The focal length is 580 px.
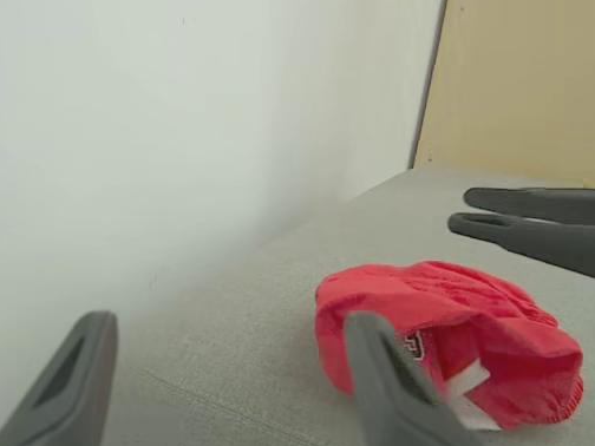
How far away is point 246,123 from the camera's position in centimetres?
102.9

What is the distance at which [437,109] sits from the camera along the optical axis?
1.865 m

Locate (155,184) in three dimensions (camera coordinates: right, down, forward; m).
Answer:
(-0.209, -0.057, 0.842)

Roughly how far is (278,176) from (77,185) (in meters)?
0.513

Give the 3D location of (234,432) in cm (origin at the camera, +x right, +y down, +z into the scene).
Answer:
(-4.8, 16.1, 42.6)

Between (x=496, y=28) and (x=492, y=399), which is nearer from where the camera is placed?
(x=492, y=399)

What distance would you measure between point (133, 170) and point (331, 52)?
2.004ft

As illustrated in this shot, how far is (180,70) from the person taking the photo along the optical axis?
844mm

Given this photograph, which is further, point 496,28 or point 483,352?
point 496,28

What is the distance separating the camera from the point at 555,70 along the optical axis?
1731mm

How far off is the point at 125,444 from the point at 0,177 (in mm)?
340

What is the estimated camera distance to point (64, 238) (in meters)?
0.708

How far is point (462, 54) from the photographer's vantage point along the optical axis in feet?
5.966

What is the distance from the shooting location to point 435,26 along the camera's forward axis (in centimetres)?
179.1

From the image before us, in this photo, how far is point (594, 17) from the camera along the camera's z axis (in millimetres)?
1679

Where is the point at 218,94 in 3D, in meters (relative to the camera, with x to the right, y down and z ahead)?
(-0.127, -0.204, 0.940)

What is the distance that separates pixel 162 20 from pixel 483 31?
1.255 meters

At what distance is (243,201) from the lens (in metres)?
1.069

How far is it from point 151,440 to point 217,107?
0.616 metres

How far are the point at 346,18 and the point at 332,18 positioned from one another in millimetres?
69
